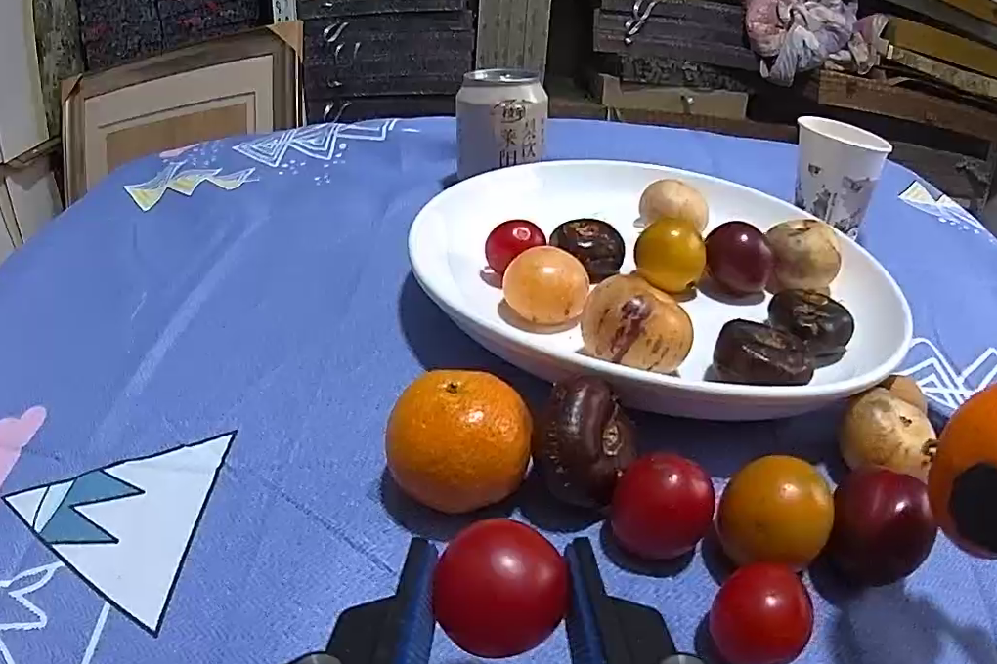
Prompt: To decrease the gap between the red tomato located at column 499, row 587 and the dark plum by moving only the red tomato located at column 499, row 587, do I sweep it left or right in the image?
Response: right

Prompt: Stitching this image onto the left end of a panorama, would the paper cup sit nearer the stitch line than the far edge?
Response: yes

Prompt: If a flashlight at the paper cup were aimed straight at the dark fruit located at column 587, row 439, which way across the photo would its beam point, right or left?
Response: left

Prompt: A scanner reads this picture one horizontal line at a time, beginning with the top line. Which of the paper cup or the orange tomato located at column 775, row 512 does it reach first?
Response: the paper cup

Prompt: In the camera's view, which way would the dark plum need to slide to line up with the red tomato located at column 499, row 587: left or right?
Response: left

Prompt: If a portrait-mode effect kept the foreground crisp and blurred the background, which of the red tomato located at column 499, row 587 or the paper cup would end up blurrier?
Response: the paper cup

